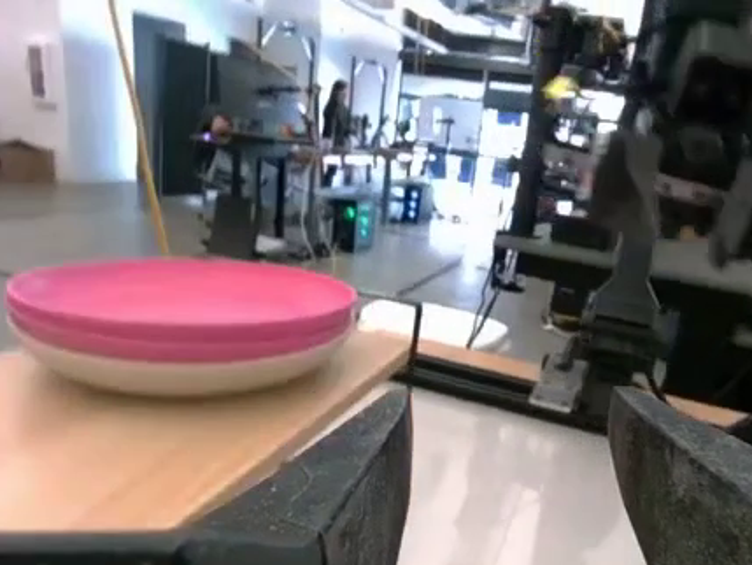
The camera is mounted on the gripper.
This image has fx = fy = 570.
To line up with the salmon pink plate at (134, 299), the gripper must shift left.
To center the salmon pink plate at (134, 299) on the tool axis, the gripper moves 8.5in left and 2.1in down.
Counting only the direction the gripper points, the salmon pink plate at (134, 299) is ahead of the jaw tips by 9.4in.
